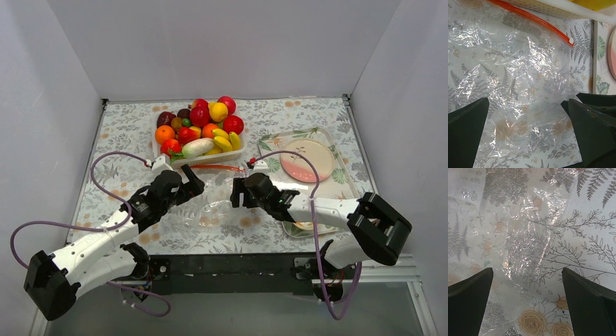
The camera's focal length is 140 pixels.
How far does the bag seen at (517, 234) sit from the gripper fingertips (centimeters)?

6.2

